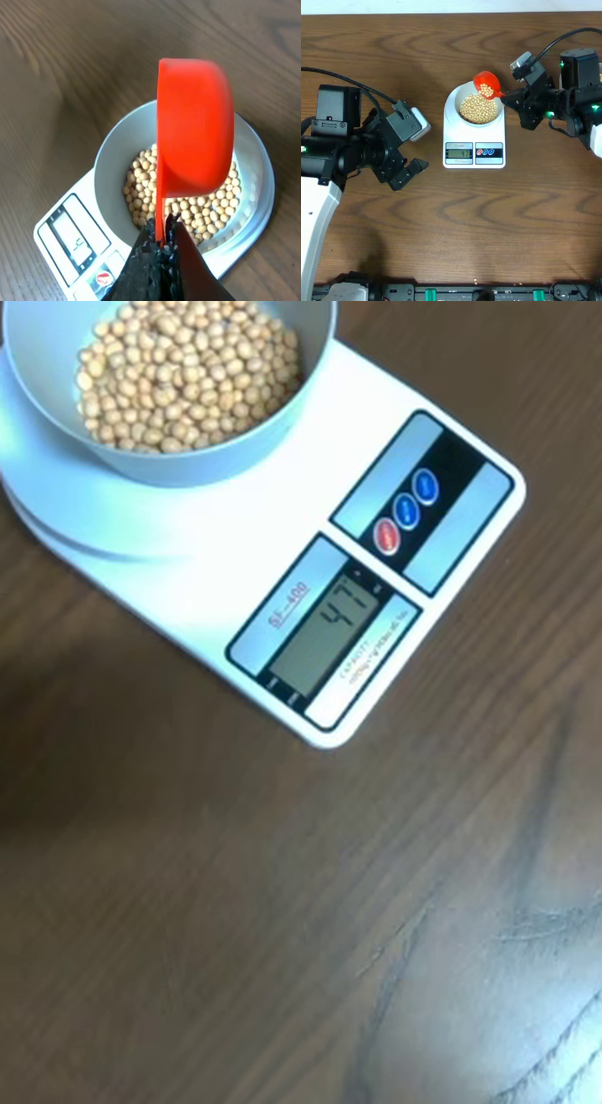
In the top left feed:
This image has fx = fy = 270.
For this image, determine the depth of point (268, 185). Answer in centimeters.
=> I'd estimate 21 cm.
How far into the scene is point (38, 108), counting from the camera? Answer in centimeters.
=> Roughly 37 cm from the viewpoint.
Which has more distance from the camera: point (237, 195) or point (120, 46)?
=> Farther: point (120, 46)
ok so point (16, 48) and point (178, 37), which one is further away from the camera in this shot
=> That's point (16, 48).
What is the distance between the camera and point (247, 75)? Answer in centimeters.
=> Roughly 30 cm.
